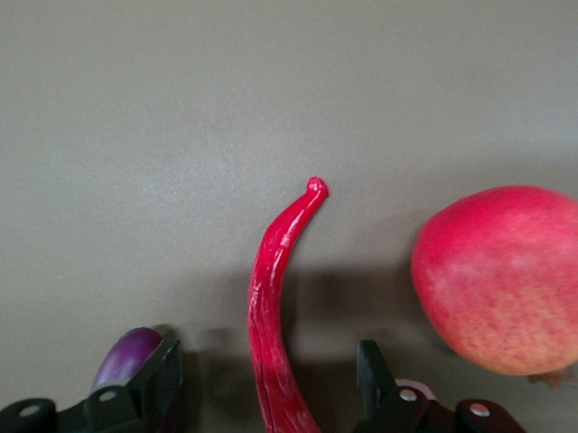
Suppose you stand behind the camera facing the same way. Which shoulder, left or right, is the red fruit seen at (494, 259) closer to?
[A] left
[B] right
Answer: B
If someone said the red fruit seen at (494, 259) is to the right of the glossy red chili pepper seen at (285, 412) in this photo, would they be wrong?
[A] no
[B] yes
Answer: A
